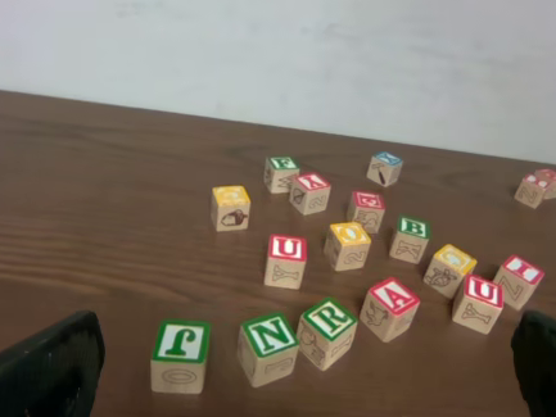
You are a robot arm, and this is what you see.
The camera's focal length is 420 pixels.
The camera is separated from the numbered cube at <182, 341> by 25 centimetres.
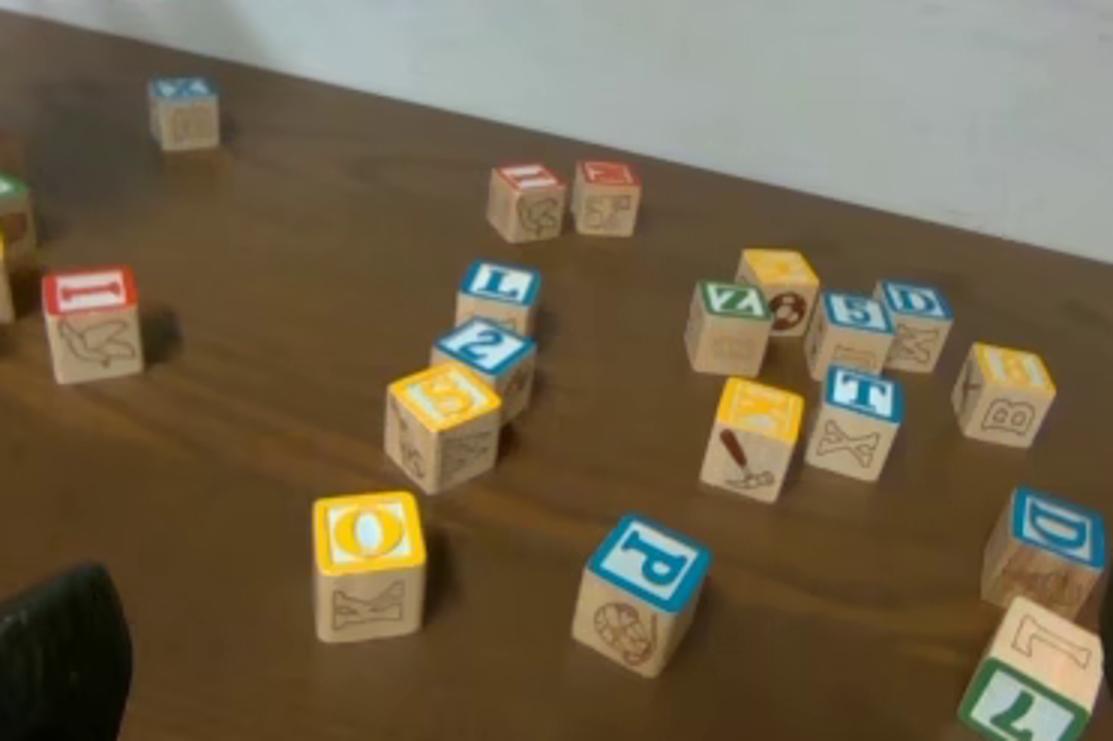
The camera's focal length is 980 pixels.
The camera is separated from the green block at <1015, 709> by 28 centimetres.
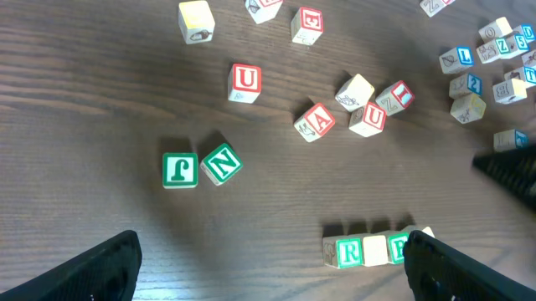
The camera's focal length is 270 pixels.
The camera is separated from the numbered cube at <307, 21> by 33 centimetres.
